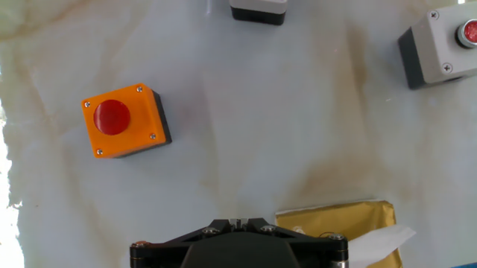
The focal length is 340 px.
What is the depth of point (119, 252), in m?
0.450
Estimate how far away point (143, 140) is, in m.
0.395
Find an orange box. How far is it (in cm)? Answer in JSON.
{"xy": [124, 118], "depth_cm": 37.8}
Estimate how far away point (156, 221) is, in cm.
45.1
